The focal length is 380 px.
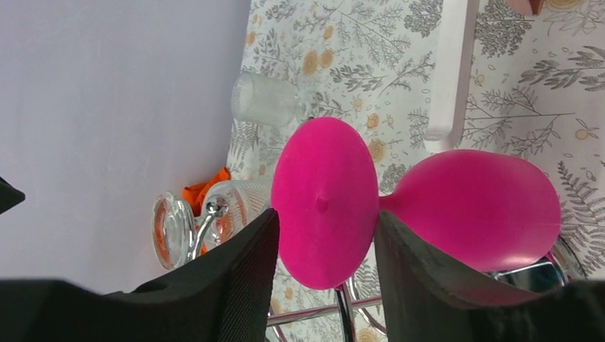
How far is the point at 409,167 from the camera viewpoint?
42.2 centimetres

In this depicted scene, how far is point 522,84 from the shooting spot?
325 millimetres

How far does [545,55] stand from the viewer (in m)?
0.31

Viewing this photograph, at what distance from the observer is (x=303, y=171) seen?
172mm

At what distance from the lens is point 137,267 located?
2.612 feet

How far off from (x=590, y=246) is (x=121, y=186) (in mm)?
743

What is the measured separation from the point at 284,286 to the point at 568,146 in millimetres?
449

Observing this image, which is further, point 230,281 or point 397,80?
point 397,80

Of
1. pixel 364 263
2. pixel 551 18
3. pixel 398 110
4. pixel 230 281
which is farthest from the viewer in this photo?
pixel 364 263

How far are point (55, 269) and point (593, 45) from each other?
0.85m

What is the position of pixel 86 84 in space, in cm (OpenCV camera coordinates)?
(-37.7, -15.1, 68.3)

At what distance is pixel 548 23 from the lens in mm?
309

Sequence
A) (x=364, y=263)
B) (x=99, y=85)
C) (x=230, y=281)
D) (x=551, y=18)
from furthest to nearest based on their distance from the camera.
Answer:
(x=99, y=85) > (x=364, y=263) > (x=551, y=18) > (x=230, y=281)

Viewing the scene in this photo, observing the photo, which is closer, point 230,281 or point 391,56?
point 230,281

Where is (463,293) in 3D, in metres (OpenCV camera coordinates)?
(0.029, 0.022, 0.066)

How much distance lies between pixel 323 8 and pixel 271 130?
0.725ft

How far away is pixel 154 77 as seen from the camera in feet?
2.43

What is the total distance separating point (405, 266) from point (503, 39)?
1.106 ft

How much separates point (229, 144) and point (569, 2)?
64.4 cm

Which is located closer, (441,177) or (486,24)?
(441,177)

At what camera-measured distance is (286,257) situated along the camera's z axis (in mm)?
176

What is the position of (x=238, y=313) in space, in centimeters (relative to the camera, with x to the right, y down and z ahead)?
(-1.4, 3.1, 8.2)

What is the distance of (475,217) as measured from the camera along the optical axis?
19.3 cm
